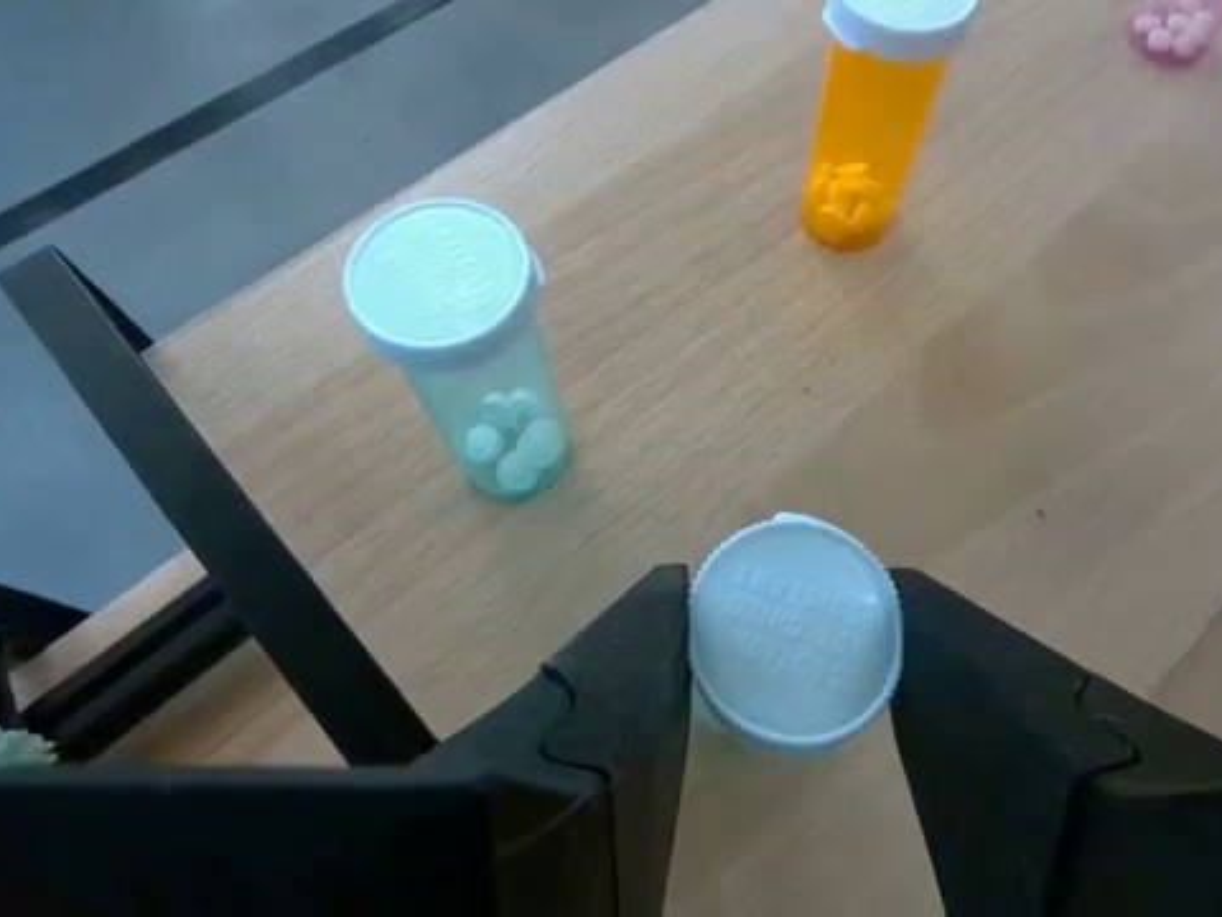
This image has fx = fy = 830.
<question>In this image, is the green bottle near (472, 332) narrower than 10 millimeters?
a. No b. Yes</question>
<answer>a.</answer>
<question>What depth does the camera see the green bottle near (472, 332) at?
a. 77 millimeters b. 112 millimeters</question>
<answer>b.</answer>
